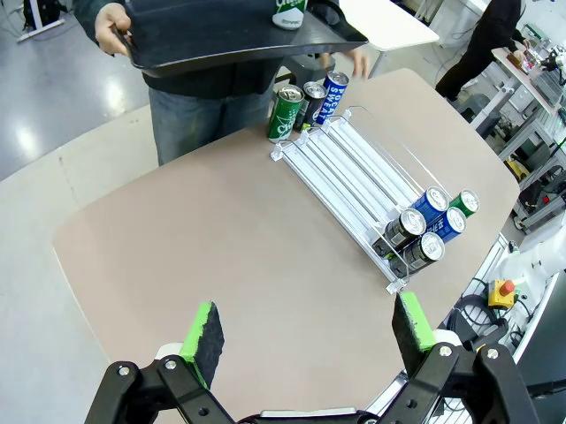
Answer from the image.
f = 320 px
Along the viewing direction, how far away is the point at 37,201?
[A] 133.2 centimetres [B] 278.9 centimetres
[A]

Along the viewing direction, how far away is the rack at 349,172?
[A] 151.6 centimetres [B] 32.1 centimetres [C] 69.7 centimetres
[C]

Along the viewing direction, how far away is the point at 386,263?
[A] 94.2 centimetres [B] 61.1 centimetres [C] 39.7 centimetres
[B]

